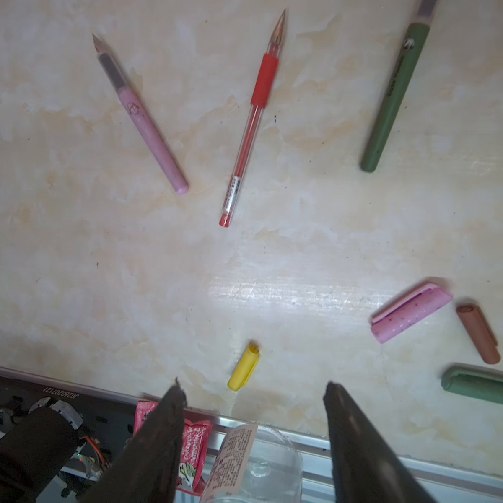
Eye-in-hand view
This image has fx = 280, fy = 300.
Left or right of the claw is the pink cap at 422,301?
right

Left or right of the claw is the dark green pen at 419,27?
right

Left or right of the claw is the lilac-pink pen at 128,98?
left

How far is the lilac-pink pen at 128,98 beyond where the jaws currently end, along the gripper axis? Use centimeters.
16.9 cm

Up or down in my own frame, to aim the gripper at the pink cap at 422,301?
down

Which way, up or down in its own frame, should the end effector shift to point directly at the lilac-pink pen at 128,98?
up

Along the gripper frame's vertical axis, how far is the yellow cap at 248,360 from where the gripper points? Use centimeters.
10.6 cm down

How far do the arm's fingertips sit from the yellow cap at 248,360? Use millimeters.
151 mm

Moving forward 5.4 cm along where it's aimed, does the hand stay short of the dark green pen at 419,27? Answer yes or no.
yes

